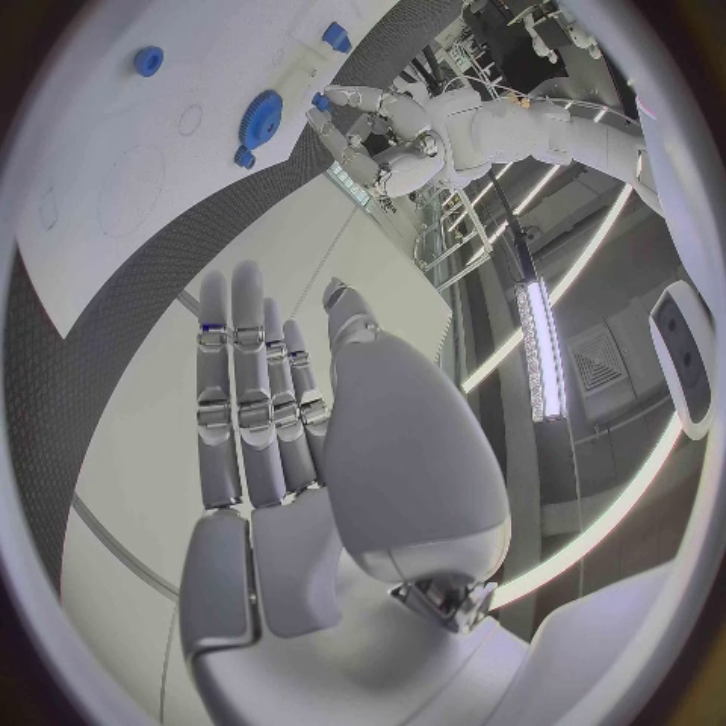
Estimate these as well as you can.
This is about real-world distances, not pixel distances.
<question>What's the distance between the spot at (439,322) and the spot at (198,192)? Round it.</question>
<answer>about 148 centimetres</answer>
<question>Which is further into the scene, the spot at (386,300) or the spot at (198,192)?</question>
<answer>the spot at (386,300)</answer>
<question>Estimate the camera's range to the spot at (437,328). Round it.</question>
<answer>about 141 centimetres</answer>
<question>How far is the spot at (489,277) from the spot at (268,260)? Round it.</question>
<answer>about 288 centimetres</answer>
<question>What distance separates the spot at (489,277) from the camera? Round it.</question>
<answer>about 247 centimetres</answer>
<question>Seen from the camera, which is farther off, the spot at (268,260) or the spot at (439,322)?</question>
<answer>the spot at (439,322)</answer>
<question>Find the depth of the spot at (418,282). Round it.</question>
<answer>about 129 centimetres</answer>
